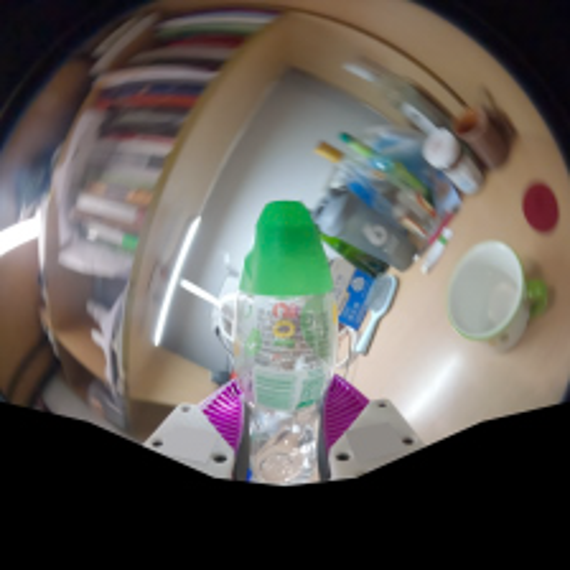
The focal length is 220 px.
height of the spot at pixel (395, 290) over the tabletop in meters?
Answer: Its height is 0.000 m.
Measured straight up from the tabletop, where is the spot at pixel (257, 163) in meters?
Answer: Its height is 0.398 m.
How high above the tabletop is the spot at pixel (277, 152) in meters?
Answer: Its height is 0.361 m.
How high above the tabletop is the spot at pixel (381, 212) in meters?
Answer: Its height is 0.112 m.
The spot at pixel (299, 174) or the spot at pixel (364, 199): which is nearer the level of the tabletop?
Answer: The spot at pixel (364, 199) is lower.
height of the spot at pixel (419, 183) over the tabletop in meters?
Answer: Its height is 0.055 m.
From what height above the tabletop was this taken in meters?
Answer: It's 0.280 m up.
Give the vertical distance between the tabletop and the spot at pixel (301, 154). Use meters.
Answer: Its height is 0.295 m.
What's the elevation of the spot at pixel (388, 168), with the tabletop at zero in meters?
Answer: Its height is 0.132 m.
